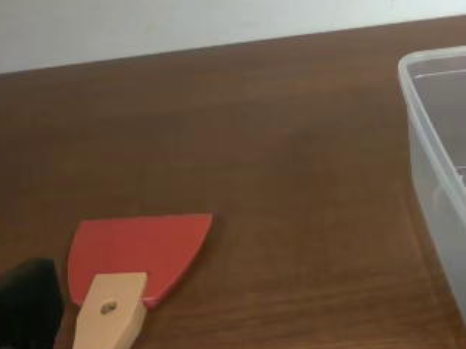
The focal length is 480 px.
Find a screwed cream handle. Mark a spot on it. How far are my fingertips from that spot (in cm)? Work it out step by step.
Where the fingertips would meet: at (286, 281), depth ≈ 9.5 cm
Screwed cream handle: at (114, 309), depth ≈ 27.7 cm
Ahead = object depth − fingertip depth = 27.7 − 9.5 = 18.2 cm
Right of the fingertips ≈ -10.2 cm
Down from the fingertips ≈ 8.2 cm
Total distance = √(ahead² + right² + down²) = √(18.2² + (-10.2)² + 8.2²) = 22.4 cm
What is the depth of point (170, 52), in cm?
62.4
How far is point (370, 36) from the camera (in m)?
0.592
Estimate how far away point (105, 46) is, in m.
0.614
